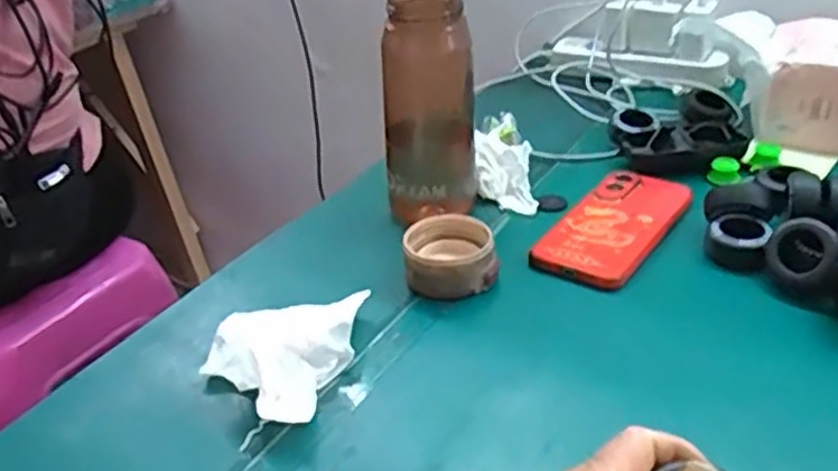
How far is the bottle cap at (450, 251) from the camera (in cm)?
59.1
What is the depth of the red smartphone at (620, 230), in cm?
63.5
